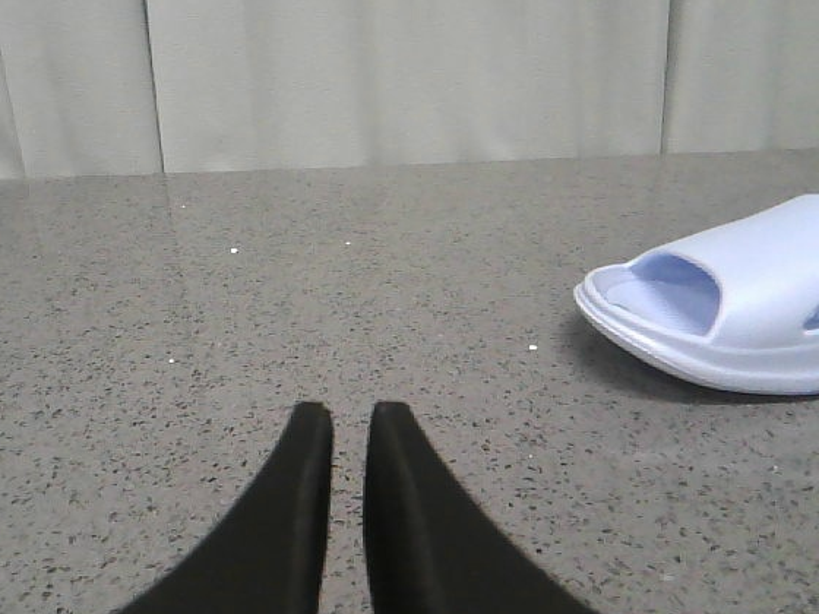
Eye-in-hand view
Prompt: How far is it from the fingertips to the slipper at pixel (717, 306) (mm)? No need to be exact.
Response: About 241 mm.

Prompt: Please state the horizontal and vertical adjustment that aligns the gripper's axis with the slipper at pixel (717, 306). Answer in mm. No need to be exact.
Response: 155 mm right, then 57 mm down.

